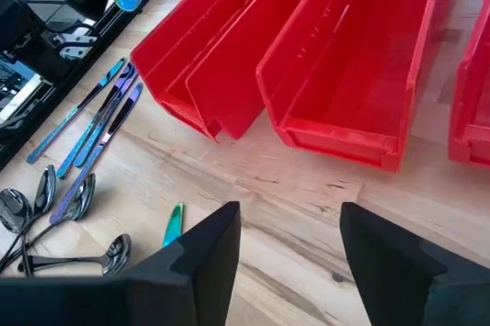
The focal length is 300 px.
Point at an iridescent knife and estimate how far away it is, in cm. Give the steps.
Position in the image: (106, 79)
Endpoints: (28, 162), (124, 59)
Size in pixels = sqrt((124 - 28)^2 + (162 - 59)^2) = 141 px
Real size ≈ 22.2 cm
Depth = focal length * real size / size in pixels = 300 * 22.2 / 141 = 47.2 cm
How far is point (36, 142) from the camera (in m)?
0.490
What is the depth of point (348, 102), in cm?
28.4
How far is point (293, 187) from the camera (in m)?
0.267
